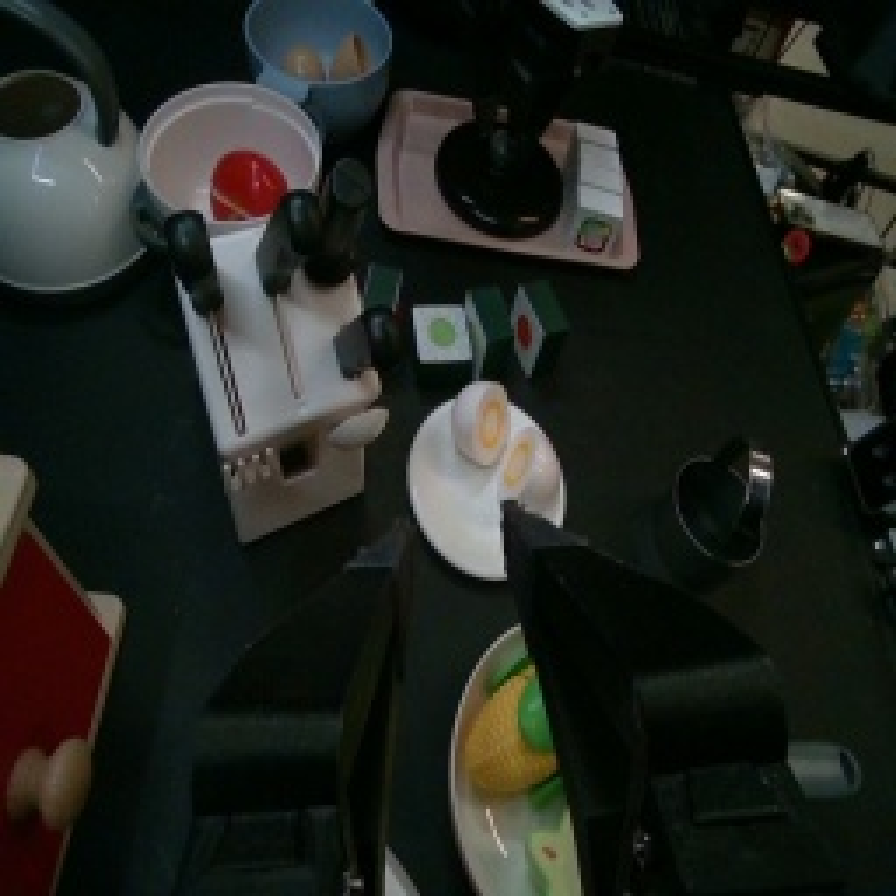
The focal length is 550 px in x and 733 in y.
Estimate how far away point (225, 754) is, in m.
0.069
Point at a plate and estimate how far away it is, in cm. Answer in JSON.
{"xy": [456, 505], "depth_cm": 33.7}
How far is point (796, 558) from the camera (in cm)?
37.1
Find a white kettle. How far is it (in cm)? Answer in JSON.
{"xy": [71, 176], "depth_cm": 34.3}
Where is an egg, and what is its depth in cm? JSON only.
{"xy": [481, 414], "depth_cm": 33.2}
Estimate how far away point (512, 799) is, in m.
0.268
